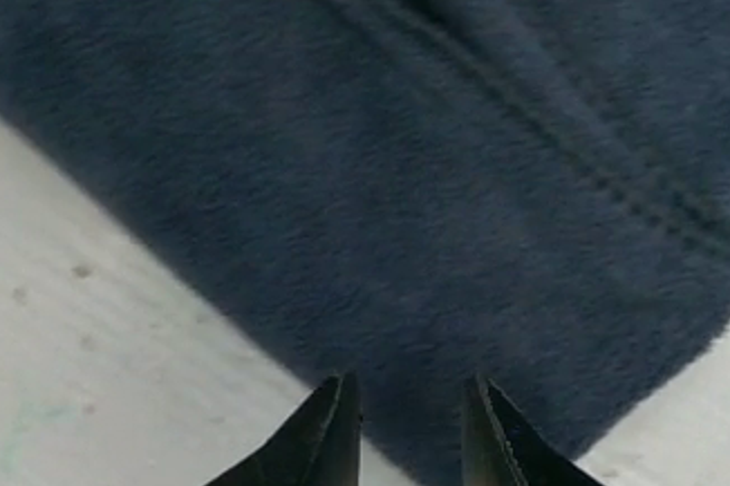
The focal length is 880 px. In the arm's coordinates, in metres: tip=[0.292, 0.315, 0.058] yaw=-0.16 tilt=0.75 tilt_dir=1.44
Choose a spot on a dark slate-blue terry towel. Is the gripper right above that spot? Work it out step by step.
Dark slate-blue terry towel: at (435, 43)
Spot straight below the gripper: (415, 357)
Error right in the picture: about 0.004 m
Error up in the picture: about 0.063 m
Picture right, in the arm's axes = (cos(yaw), sin(yaw)) = (cos(-0.16), sin(-0.16)) = (0.987, -0.159)
Picture up, in the arm's axes = (-sin(yaw), cos(yaw)) = (0.159, 0.987)
Move = error right * picture right + error up * picture up = 0.004 * (0.987, -0.159) + 0.063 * (0.159, 0.987) = (0.014, 0.062) m
Target = tip + move = (0.292, 0.315) + (0.014, 0.062) = (0.306, 0.377) m
Length of the move = sqrt(0.014^2 + 0.062^2) = 0.064 m
Lined up (within 0.02 m)? 0.064 >= 0.02, so no
